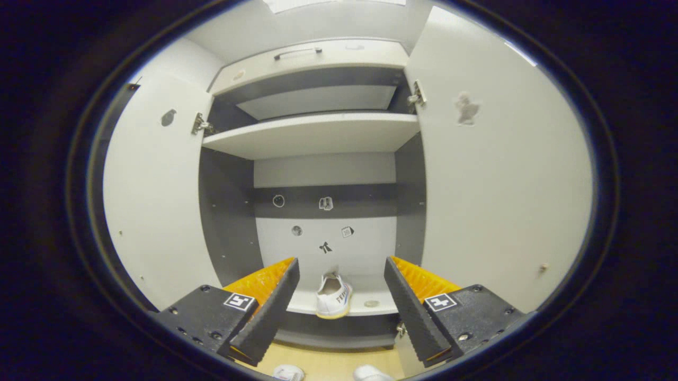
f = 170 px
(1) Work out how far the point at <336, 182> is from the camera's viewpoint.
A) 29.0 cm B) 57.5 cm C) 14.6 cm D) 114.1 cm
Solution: B)
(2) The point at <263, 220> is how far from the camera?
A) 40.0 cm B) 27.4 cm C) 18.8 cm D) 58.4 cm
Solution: D)
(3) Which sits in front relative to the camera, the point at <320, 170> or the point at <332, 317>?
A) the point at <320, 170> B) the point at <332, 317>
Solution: B)
